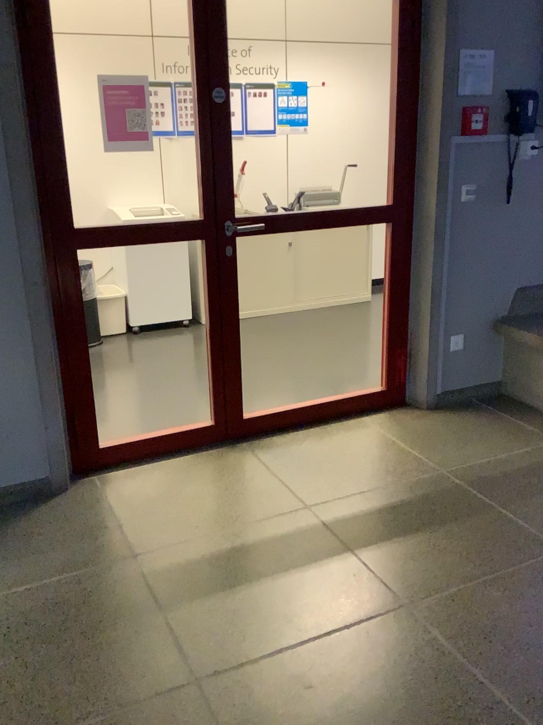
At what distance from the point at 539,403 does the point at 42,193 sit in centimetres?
267

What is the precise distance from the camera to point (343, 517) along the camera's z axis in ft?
9.08

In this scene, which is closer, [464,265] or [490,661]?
[490,661]

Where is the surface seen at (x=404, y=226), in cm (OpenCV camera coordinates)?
(69, -70, 354)

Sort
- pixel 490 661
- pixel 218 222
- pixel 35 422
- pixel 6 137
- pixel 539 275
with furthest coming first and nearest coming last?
pixel 539 275 > pixel 218 222 > pixel 35 422 > pixel 6 137 > pixel 490 661

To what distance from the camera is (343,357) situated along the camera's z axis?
15.5 feet

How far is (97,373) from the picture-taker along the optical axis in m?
3.76

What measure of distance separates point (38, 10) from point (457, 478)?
8.35ft

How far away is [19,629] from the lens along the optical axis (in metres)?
2.18

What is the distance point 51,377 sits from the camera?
2893 mm

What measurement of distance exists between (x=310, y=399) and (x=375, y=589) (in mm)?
1443

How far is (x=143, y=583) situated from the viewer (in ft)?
7.83

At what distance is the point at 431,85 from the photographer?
3.28m

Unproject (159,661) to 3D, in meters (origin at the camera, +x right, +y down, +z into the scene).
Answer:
(-0.33, 0.87, 2.04)

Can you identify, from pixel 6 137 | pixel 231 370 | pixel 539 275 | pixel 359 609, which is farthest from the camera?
pixel 539 275

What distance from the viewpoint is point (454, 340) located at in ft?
12.4

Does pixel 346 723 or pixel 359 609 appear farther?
pixel 359 609

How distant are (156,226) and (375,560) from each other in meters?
1.64

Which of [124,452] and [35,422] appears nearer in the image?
[35,422]

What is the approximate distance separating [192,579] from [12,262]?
1389 mm

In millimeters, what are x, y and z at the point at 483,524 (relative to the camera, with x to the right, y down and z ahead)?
(823, 627, 2693)

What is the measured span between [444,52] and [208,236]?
1.41m

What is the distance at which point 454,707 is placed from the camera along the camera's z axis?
186cm
